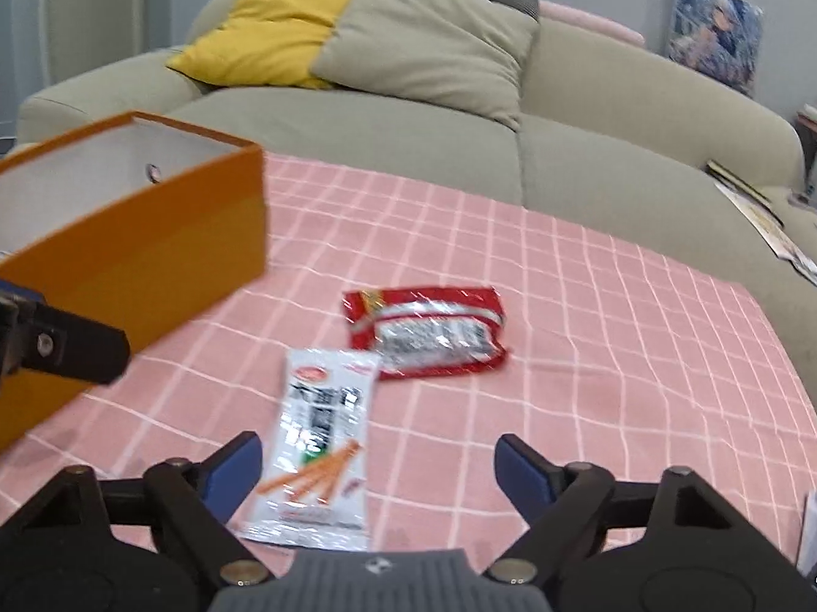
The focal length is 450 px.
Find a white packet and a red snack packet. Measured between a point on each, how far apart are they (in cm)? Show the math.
White packet: pixel (310, 492), depth ≈ 22.1 cm
Red snack packet: pixel (425, 332), depth ≈ 30.8 cm
Difference across the image ≈ 10.6 cm
Depth difference = 30.8 - 22.1 = 8.7 cm
Straight-line distance = sqrt(difference across the image^2 + depth difference^2) = sqrt(10.6^2 + 8.7^2) = 13.7 cm
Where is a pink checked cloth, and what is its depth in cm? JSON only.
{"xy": [643, 365], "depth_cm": 33.5}
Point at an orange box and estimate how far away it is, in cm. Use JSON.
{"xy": [119, 249], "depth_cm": 23.8}
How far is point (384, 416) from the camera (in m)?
0.28
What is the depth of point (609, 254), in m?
0.47
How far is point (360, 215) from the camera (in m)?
0.46
